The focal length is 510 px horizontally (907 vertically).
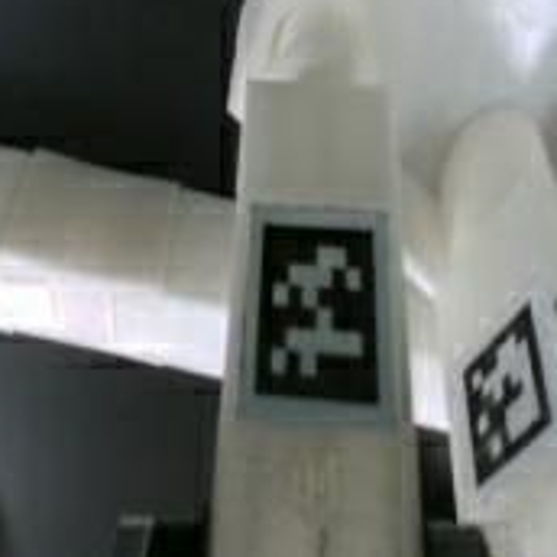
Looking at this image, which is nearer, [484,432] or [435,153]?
[484,432]

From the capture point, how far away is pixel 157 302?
0.164 m

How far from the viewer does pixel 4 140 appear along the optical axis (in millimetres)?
182

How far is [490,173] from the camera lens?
145mm

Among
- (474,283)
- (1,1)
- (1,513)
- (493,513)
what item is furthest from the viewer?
(1,513)

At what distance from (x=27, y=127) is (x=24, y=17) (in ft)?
0.081

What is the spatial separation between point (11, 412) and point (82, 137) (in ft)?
0.373

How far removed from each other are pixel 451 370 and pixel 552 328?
0.096 ft

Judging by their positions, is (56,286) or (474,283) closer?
(474,283)

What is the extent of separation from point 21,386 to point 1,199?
0.087m

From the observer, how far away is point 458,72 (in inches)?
6.21

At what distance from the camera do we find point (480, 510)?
0.117 metres

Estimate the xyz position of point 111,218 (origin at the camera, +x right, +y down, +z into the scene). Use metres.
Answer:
(-0.056, -0.011, 0.173)

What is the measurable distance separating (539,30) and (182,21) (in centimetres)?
10.6

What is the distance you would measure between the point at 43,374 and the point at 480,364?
0.191m

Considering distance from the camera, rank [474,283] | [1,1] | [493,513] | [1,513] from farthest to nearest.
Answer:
1. [1,513]
2. [1,1]
3. [474,283]
4. [493,513]

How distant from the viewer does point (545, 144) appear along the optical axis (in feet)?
0.543

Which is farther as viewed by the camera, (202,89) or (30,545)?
(30,545)

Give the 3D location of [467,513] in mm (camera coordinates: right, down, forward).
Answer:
(45, 31, 121)

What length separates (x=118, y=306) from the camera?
0.165m

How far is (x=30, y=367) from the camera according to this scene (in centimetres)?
23.4

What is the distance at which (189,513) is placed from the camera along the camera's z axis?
0.911ft

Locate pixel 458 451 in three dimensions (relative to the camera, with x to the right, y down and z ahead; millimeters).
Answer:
(45, 24, 128)
